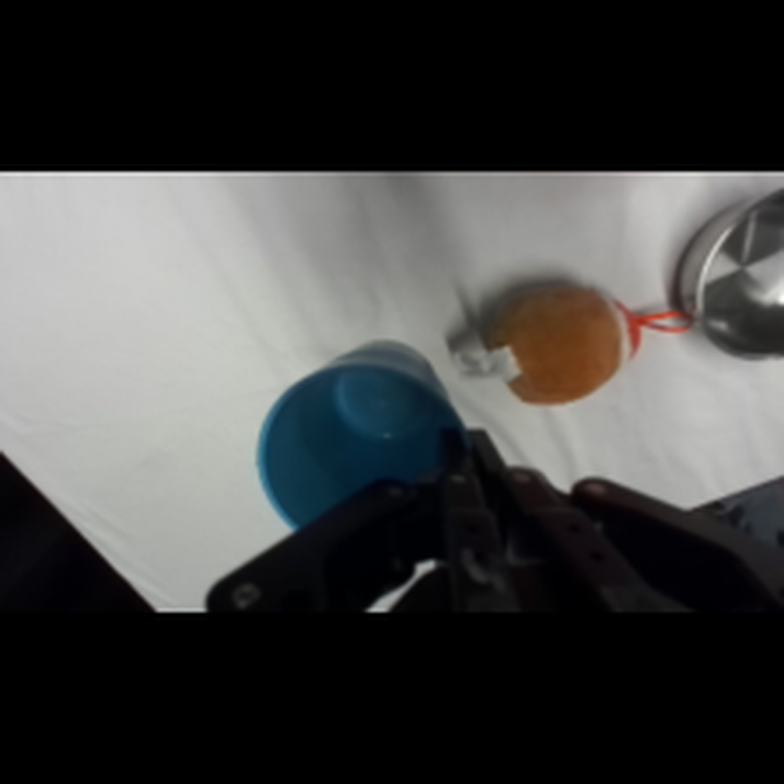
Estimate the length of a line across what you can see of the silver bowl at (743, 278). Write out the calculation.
Real span ≈ 11.3 cm
Edge pixels: (726, 208), (726, 348)
Apparent span = 348 − 208 = 140 px
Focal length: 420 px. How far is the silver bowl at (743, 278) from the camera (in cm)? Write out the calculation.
Depth = focal length × real span / apparent span = 420 × 11.3 / 140 = 33.9 cm
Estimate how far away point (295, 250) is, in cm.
37.2
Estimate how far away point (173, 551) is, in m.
0.518
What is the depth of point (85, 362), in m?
0.419
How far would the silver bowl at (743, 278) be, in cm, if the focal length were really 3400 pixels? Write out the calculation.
Depth = focal length × real span / apparent span = 3400 × 11.3 / 140 = 274.4 cm
